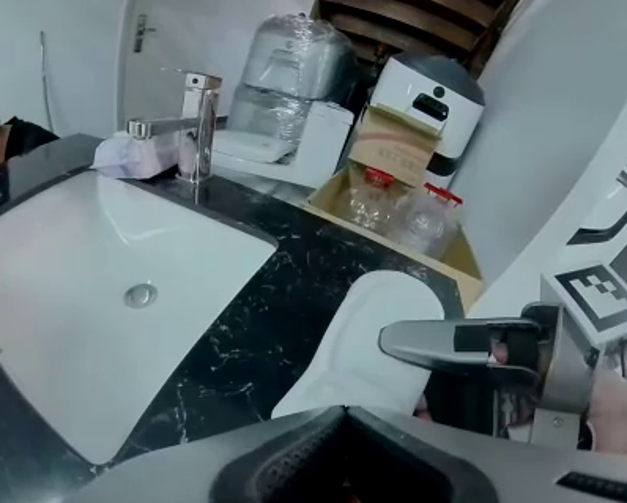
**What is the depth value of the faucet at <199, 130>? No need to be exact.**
~346 millimeters

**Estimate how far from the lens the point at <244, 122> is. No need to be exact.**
~1323 millimeters

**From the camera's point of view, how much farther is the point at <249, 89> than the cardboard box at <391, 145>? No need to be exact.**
~331 millimeters

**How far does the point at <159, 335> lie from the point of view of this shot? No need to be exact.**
~179 millimeters

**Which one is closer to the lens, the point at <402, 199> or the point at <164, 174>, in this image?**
The point at <164, 174>

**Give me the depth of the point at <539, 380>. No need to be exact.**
~89 millimeters

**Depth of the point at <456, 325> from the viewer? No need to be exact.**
~133 millimeters

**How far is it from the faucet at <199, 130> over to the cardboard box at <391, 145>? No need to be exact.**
~760 millimeters

